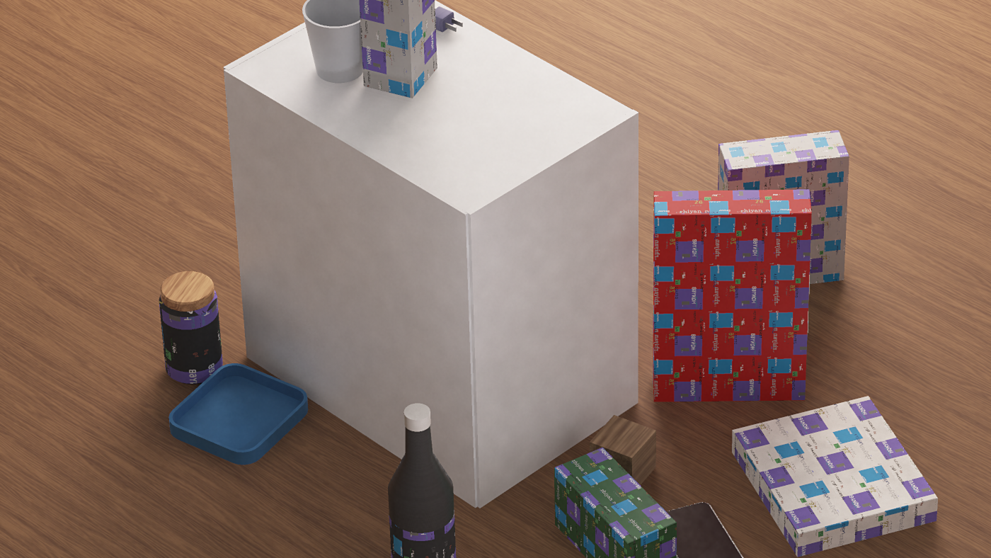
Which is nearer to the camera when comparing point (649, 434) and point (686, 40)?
point (649, 434)

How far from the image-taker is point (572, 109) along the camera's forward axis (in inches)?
178.33

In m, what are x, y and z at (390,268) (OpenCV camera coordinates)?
(-0.126, -0.012, 4.540)

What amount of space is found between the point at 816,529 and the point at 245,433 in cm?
73.8

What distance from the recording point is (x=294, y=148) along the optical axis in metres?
4.573

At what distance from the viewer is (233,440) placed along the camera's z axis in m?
4.753

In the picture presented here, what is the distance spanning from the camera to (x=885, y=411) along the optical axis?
4.773m

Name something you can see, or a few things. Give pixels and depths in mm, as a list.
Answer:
- tray [238, 413]: 4793 mm
- cube [628, 446]: 4639 mm

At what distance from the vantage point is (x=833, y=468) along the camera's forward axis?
4.632m

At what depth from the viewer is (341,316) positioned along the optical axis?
467.1cm

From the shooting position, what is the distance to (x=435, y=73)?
459.4 cm

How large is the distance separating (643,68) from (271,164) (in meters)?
0.906

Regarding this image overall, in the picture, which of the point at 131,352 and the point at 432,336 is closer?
the point at 432,336

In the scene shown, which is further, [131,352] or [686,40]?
[686,40]

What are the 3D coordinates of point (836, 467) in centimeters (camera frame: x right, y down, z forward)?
(41.6, 23.0, 463.3)

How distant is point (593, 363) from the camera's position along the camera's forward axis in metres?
4.686

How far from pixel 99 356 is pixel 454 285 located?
645mm

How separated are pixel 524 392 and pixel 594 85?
855 mm
